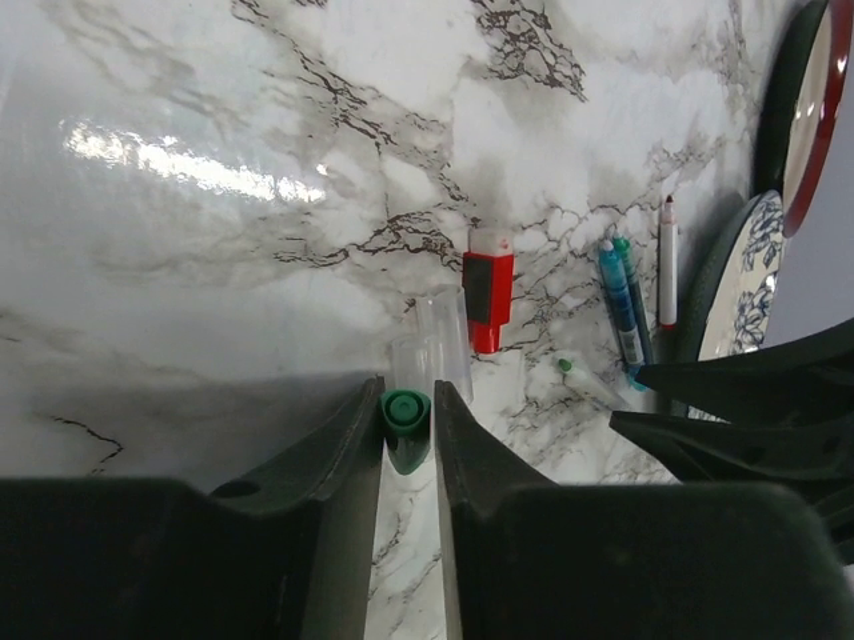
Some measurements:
[request] Measured only along the gripper's pointing direction, how far away from the fingertips is the red cap near (489, 296)?
[reply] 3.1 cm
[request] Please check if the fingers are aligned to the red cap near (489, 296) within 1 cm. Yes or no?
[reply] no
[request] How far is it from the fingertips to the green cap near (406, 411)?
[reply] 1.3 cm
